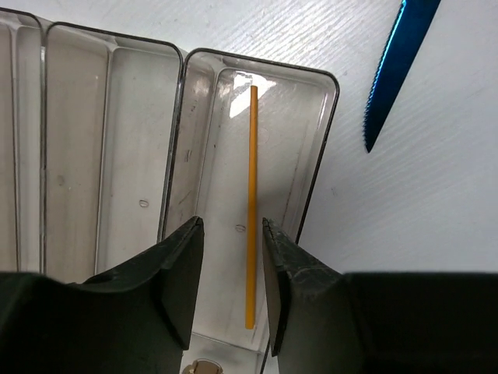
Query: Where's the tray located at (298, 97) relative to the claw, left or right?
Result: right
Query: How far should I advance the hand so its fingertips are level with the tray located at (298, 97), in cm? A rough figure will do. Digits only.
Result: 10
